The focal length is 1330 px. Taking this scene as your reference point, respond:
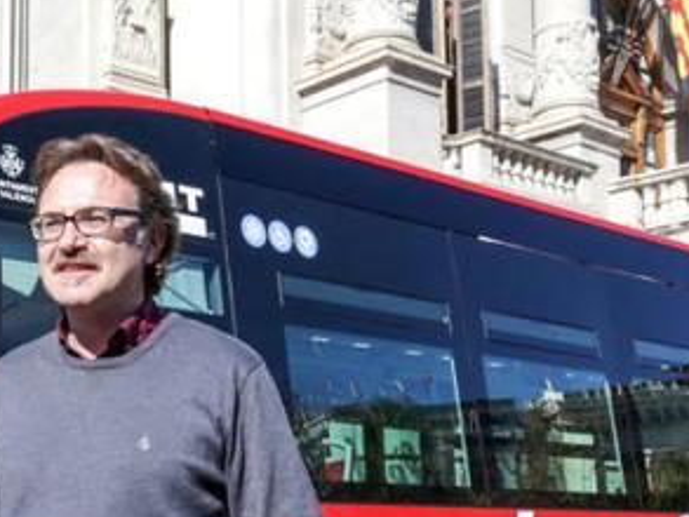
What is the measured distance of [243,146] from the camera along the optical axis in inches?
268

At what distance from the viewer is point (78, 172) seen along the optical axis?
2465 millimetres

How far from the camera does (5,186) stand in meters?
5.78

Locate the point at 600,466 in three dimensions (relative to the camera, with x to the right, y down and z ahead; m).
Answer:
(1.48, 1.24, 8.32)

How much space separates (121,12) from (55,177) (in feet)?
52.8

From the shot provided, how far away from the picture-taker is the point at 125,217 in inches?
96.4

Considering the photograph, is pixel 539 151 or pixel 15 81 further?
pixel 539 151

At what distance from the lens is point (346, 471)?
673 centimetres

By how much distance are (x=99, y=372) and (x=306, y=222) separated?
4.56 metres

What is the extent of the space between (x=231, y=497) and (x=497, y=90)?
70.0 feet

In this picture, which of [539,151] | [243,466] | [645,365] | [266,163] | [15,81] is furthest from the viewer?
[539,151]

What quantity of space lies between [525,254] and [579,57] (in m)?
15.9

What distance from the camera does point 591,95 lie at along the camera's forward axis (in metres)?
23.3

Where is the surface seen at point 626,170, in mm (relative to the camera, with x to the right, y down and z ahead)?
(5167, -1641, 26733)

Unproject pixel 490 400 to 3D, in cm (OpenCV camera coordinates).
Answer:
(78, 79, 764)

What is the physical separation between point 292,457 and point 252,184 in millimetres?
4388

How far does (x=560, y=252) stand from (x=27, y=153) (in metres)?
3.74

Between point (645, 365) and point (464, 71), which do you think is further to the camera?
point (464, 71)

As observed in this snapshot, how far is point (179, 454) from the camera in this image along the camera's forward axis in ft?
7.73

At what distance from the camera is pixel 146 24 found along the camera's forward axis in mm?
18402

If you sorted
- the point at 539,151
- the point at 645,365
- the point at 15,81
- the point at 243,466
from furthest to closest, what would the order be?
the point at 539,151, the point at 15,81, the point at 645,365, the point at 243,466

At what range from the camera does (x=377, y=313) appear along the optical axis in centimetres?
714
